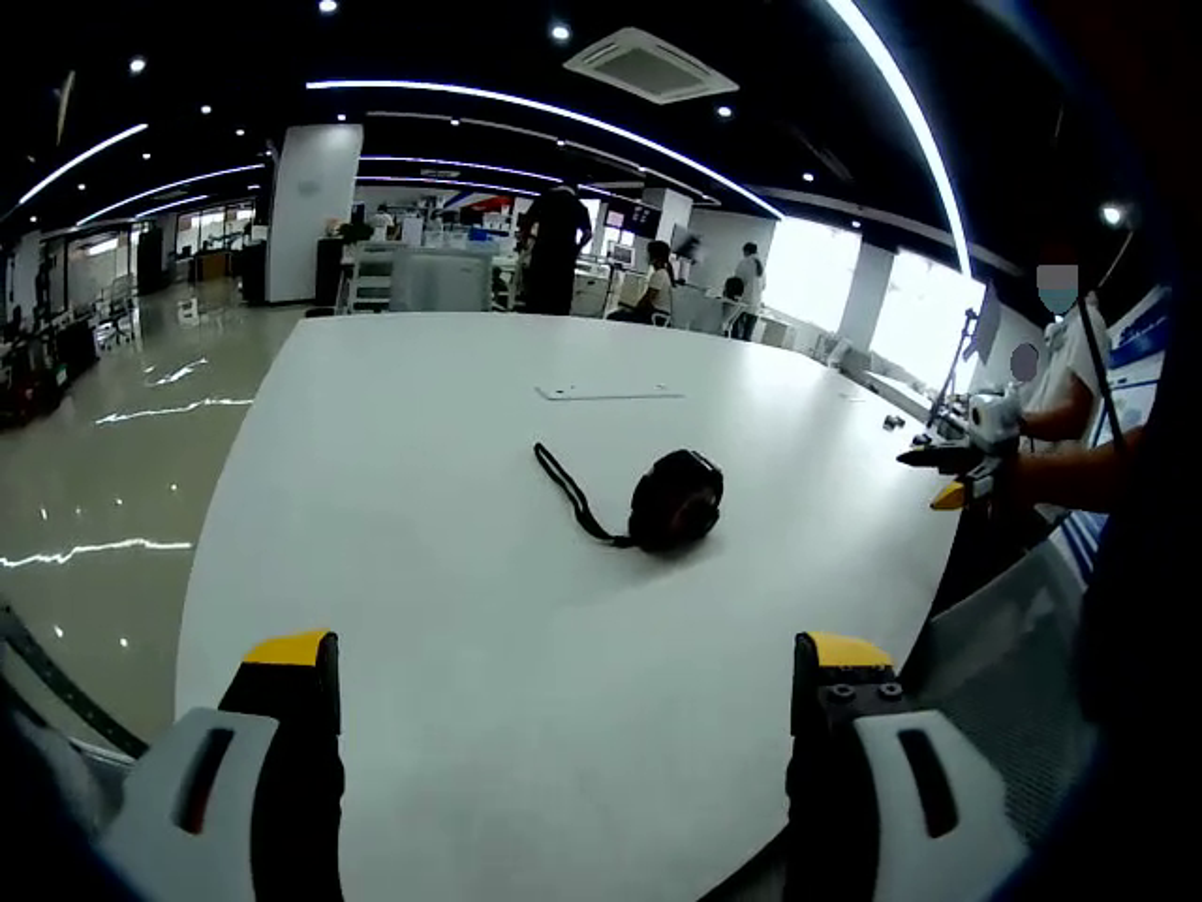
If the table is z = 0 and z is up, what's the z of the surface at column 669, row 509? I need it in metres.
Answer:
It's 0.050 m up.
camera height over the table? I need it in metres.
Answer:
The camera is at 0.236 m.
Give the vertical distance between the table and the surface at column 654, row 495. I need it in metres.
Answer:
Its height is 0.056 m.
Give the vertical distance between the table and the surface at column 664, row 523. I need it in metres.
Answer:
Its height is 0.037 m.
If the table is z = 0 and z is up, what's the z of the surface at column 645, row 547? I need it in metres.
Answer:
It's 0.000 m up.
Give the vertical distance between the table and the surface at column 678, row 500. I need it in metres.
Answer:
Its height is 0.061 m.
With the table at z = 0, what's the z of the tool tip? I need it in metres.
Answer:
The tips are 0.130 m up.
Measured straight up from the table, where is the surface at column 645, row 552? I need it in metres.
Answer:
It's 0.000 m up.
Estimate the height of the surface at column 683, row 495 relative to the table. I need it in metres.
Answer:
Its height is 0.065 m.
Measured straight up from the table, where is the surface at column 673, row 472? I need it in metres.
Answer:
Its height is 0.076 m.
